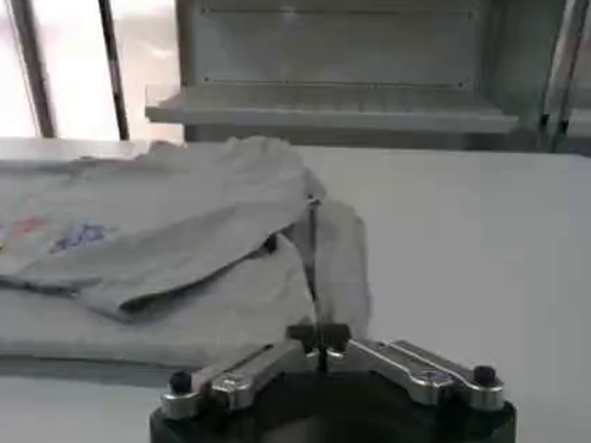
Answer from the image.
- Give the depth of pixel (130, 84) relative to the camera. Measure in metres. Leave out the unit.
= 1.75
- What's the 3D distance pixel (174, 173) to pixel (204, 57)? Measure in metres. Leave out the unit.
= 1.08
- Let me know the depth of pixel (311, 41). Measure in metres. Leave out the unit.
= 1.41
